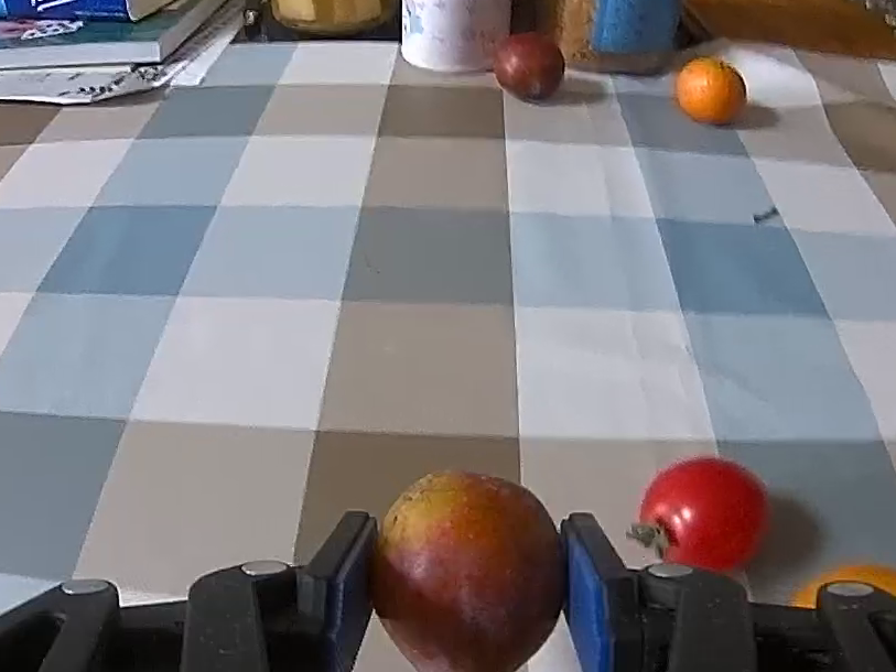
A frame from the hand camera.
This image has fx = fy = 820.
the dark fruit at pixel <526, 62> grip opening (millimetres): 37
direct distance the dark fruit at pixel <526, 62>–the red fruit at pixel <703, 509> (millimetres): 284
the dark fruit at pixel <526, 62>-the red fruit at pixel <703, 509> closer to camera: red fruit
